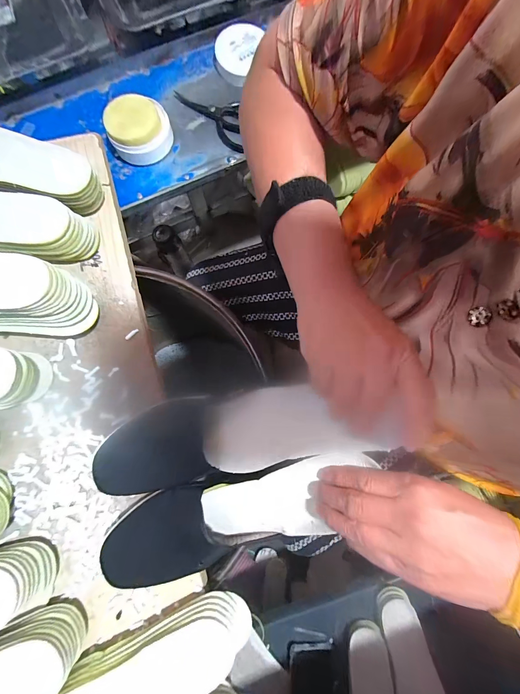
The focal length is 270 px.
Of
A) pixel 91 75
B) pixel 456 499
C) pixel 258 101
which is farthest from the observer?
pixel 91 75

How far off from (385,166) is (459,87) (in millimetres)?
56

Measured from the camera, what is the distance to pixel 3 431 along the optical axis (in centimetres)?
34.1

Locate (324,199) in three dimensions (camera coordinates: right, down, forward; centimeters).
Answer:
(5.2, -11.9, 21.4)

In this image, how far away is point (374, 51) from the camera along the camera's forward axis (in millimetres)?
163

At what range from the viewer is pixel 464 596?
0.559ft

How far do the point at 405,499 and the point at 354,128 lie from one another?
0.918ft

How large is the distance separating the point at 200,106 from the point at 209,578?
2.491ft

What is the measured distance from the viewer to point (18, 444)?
34.1 cm

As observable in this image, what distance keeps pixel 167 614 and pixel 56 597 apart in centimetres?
13.4

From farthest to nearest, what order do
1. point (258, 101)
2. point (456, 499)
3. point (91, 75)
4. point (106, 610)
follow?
1. point (91, 75)
2. point (106, 610)
3. point (258, 101)
4. point (456, 499)

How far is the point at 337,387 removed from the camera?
0.606 feet

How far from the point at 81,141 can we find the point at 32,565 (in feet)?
1.925

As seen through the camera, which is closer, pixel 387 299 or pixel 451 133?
pixel 451 133

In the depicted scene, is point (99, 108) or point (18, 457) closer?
point (18, 457)

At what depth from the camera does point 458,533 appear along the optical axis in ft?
0.567

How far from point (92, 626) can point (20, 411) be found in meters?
0.271

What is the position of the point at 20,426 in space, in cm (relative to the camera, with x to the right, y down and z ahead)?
(-30.8, 10.2, 34.4)

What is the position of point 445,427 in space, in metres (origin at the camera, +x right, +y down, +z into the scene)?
(0.139, 0.060, 0.201)

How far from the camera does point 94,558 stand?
322 millimetres

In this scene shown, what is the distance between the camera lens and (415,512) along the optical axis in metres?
0.178

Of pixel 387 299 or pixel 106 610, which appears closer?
pixel 387 299

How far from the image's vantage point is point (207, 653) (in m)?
0.312
